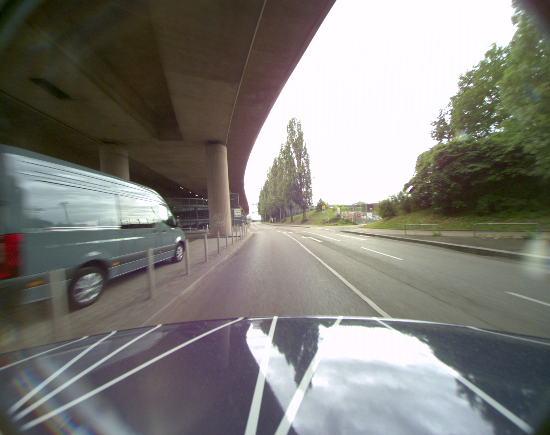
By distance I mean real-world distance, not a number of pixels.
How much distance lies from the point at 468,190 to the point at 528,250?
977 centimetres

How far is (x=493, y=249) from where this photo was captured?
7674 millimetres

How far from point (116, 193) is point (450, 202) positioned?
68.0ft

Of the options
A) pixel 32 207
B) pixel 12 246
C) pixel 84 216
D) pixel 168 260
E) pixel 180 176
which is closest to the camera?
pixel 12 246

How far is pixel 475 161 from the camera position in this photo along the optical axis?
42.5 feet

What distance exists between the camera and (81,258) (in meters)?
3.38

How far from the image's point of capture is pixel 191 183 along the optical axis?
35.1m

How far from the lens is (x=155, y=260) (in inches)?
219

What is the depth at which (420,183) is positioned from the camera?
15.7 metres

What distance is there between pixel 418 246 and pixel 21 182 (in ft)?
45.1

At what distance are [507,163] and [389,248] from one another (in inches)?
381

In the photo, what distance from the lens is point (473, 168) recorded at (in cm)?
1242

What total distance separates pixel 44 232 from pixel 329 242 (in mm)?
12500

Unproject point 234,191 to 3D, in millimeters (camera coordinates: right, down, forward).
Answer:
(-12884, -8851, 60280)

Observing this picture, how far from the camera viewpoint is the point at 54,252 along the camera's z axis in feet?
9.70

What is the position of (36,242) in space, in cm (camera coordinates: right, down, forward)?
(-342, 32, 275)

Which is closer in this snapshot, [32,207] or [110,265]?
[32,207]

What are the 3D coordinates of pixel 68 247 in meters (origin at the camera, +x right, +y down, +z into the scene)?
(-3.42, 0.46, 3.17)

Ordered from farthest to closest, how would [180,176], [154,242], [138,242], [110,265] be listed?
1. [180,176]
2. [154,242]
3. [138,242]
4. [110,265]

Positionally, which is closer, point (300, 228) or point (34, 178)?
point (34, 178)

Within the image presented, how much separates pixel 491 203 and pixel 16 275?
20.3 m

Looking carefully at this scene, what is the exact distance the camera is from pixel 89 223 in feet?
11.8
